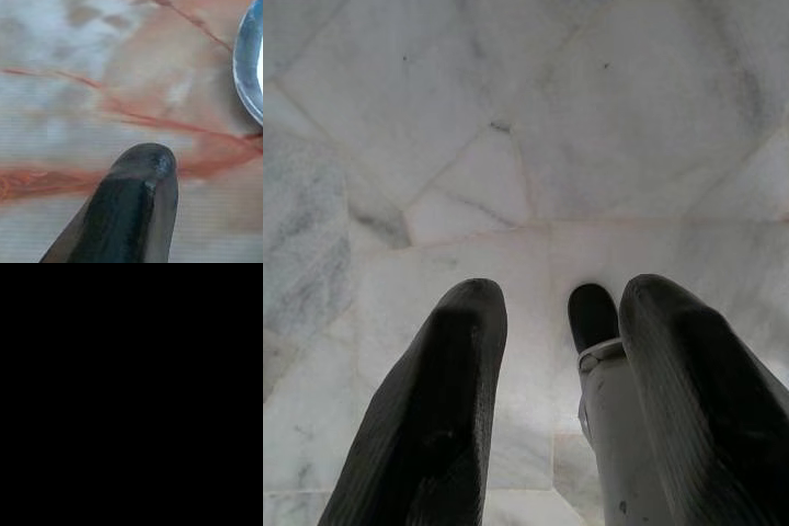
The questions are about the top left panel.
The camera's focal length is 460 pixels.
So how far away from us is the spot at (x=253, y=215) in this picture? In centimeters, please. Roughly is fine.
~11 cm
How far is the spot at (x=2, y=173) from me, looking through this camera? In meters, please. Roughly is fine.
~0.13 m
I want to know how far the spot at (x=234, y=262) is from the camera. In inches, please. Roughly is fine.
~4 in
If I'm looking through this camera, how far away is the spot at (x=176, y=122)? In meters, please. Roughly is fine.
~0.13 m
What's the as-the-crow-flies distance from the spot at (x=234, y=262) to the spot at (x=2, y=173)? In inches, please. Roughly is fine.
~3 in
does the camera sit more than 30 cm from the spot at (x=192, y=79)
no
